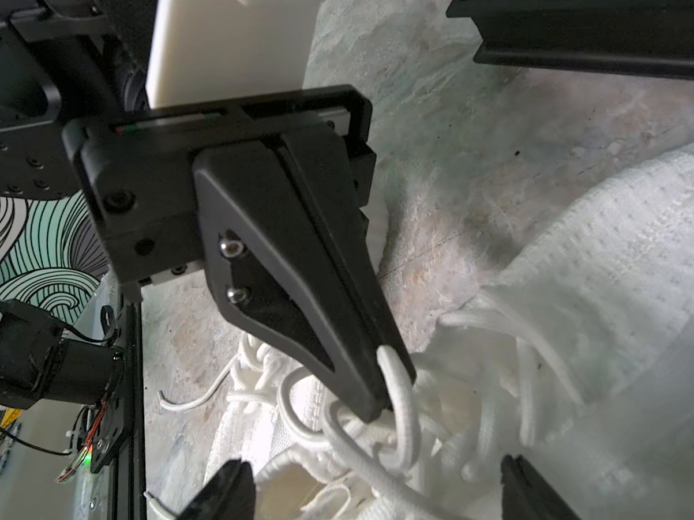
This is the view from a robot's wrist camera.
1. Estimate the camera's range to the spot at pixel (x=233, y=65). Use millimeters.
121 mm.
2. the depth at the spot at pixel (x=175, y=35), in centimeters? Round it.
11 cm.
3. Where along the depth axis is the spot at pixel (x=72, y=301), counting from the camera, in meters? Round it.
0.72 m.
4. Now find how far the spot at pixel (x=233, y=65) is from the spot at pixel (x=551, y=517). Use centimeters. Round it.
13 cm.
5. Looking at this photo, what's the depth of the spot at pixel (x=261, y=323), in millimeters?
136 mm.
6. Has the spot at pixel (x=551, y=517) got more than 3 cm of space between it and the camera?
Yes.
